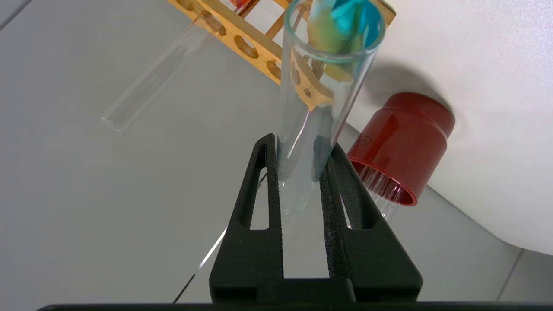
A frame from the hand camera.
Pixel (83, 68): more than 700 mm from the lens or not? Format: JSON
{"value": false}

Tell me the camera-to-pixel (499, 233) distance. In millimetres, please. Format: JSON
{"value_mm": 436}

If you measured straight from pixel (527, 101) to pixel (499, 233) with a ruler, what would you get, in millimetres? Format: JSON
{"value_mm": 332}

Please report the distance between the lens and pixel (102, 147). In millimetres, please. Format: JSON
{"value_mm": 380}

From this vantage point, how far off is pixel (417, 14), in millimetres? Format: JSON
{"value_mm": 198}

